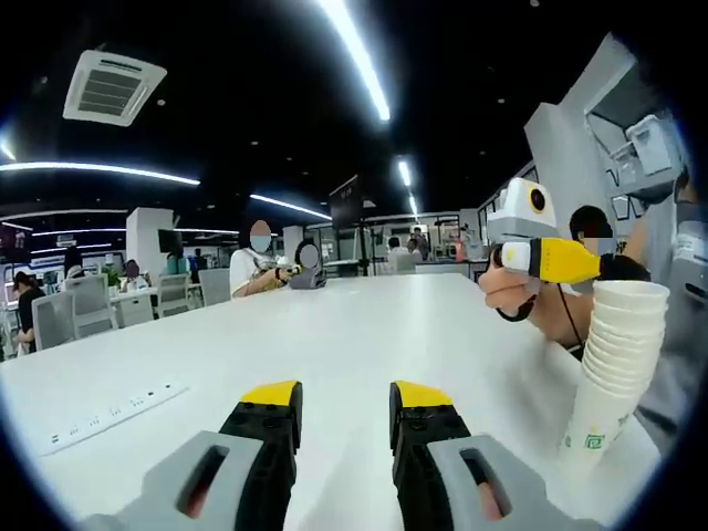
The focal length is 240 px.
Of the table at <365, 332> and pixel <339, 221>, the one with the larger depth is pixel <339, 221>.
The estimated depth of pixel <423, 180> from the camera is 5.0 meters.
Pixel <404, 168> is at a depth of 4.3 meters.
